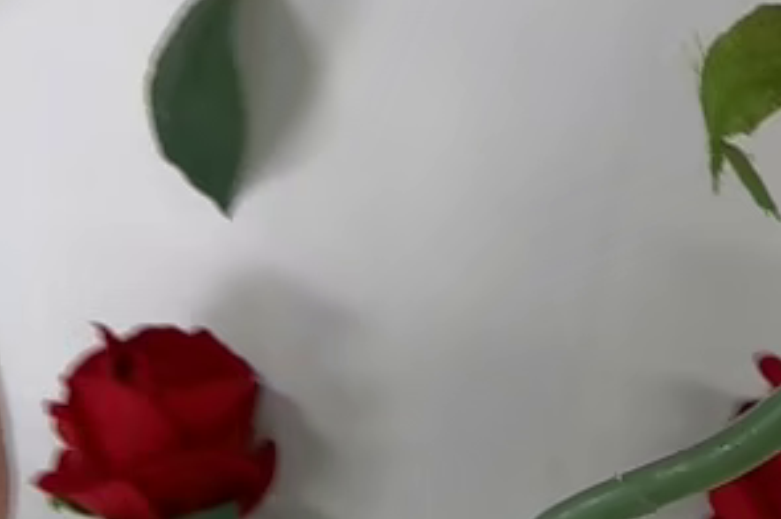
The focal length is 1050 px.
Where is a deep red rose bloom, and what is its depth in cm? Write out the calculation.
Location: (144, 427)
Edge pixels: (56, 428), (252, 428)
Apparent size = 252 − 56 = 196 px
True size ≈ 6.4 cm
Depth = focal length × true size / apparent size = 1050 × 6.4 / 196 = 34.3 cm
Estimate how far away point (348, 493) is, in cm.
36.2
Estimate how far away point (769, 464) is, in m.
0.255
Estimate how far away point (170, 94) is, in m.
0.429
